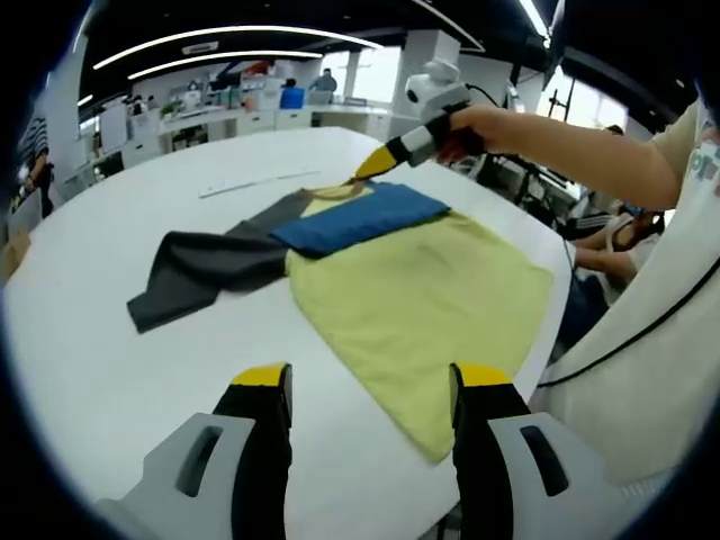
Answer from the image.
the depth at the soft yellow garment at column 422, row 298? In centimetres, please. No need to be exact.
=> 26
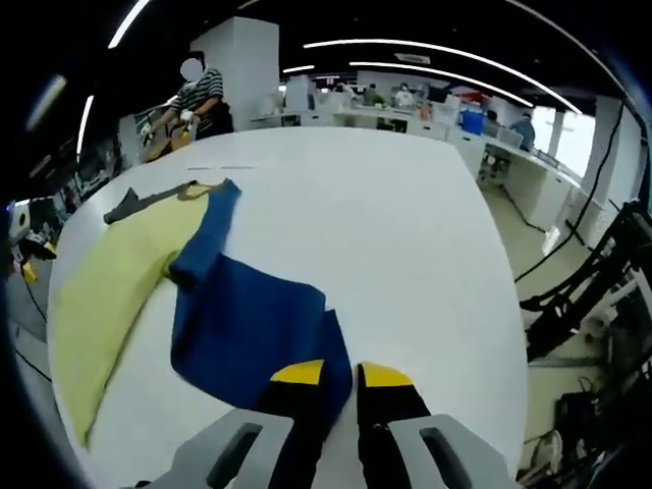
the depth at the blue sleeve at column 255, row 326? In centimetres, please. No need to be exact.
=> 13
